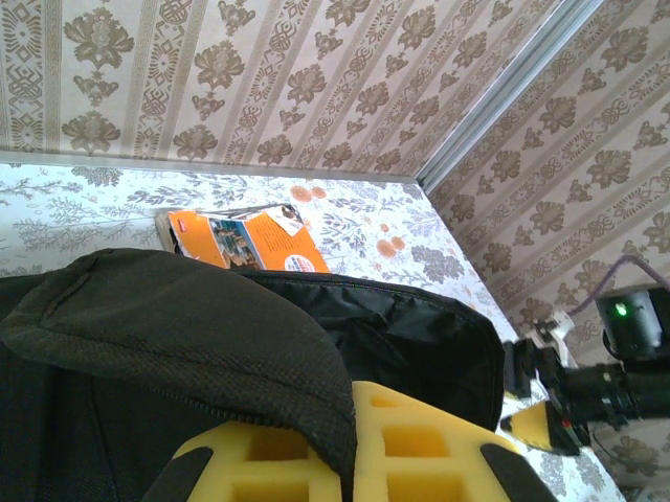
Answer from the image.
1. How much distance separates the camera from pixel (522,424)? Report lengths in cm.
49.0 cm
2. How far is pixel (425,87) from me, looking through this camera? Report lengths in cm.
75.1 cm
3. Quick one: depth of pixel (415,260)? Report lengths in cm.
76.5 cm
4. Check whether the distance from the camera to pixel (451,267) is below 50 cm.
No
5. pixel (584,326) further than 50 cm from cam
Yes
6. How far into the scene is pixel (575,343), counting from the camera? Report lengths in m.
0.762 m
